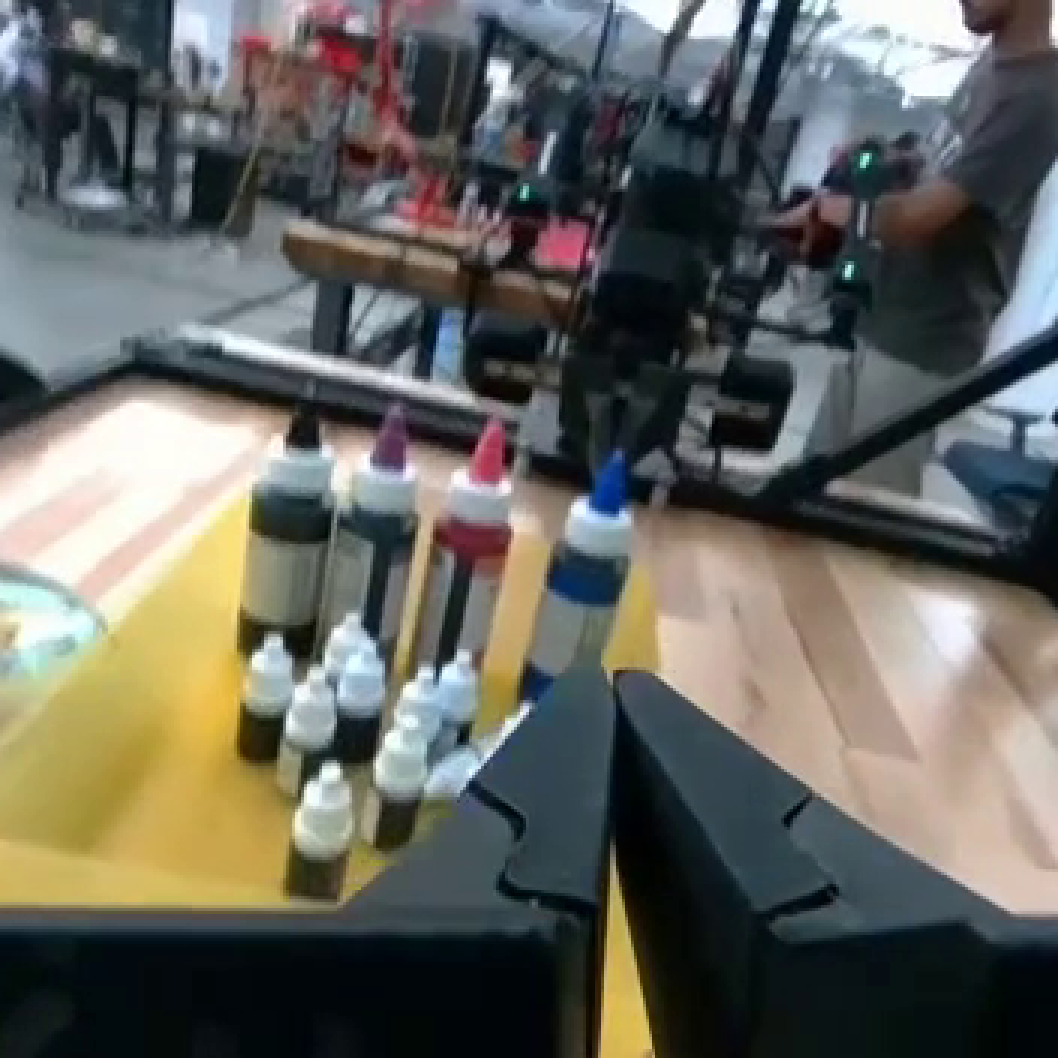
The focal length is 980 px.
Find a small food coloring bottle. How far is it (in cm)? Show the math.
Location: (293, 506)
Edges: (251, 523), (329, 532)
Size in the image = sqrt((329 - 251)**2 + (532 - 523)**2) = 79 px
True size ~ 3.2 cm
Depth = focal length * true size / size in the image = 980 * 3.2 / 79 = 39.7 cm
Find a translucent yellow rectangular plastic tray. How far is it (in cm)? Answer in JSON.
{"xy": [118, 813], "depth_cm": 30.3}
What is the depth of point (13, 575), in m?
0.36
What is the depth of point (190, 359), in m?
0.79
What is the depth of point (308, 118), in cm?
352.0
